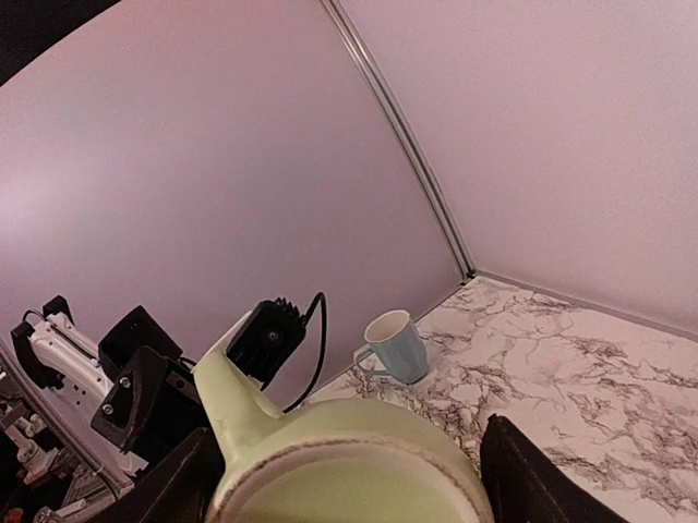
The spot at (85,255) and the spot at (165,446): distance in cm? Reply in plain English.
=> The spot at (165,446) lies at a distance from the spot at (85,255) of about 58 cm.
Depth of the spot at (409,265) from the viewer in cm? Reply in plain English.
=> The spot at (409,265) appears at a camera distance of 85 cm.
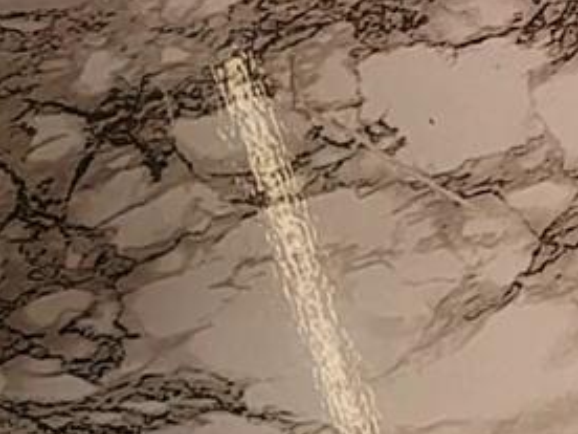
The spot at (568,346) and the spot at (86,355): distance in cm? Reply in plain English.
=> The spot at (86,355) lies at a distance from the spot at (568,346) of about 15 cm.
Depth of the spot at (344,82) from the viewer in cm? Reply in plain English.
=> The spot at (344,82) appears at a camera distance of 21 cm.
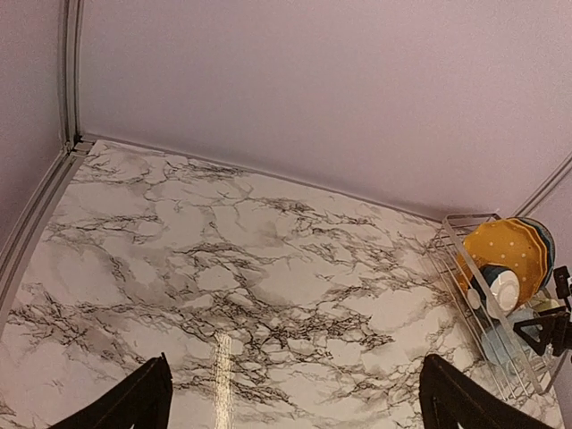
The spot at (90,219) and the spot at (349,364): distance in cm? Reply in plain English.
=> The spot at (349,364) lies at a distance from the spot at (90,219) of about 43 cm.
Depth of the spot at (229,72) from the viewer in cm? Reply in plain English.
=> The spot at (229,72) appears at a camera distance of 45 cm.
